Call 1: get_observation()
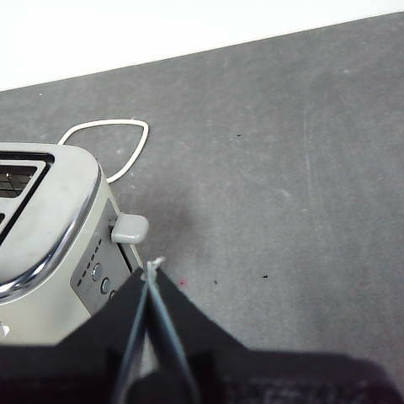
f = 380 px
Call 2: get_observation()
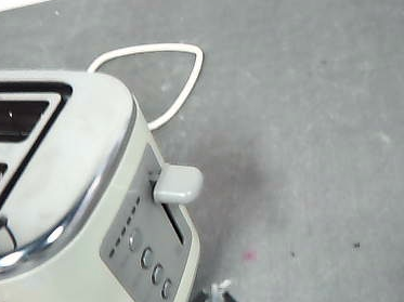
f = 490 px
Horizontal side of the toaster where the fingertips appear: right
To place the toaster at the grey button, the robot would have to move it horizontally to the right in the image.
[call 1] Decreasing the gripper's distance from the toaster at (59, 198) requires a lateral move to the left.
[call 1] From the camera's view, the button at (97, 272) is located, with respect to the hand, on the left.
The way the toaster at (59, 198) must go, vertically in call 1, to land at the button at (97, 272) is down.
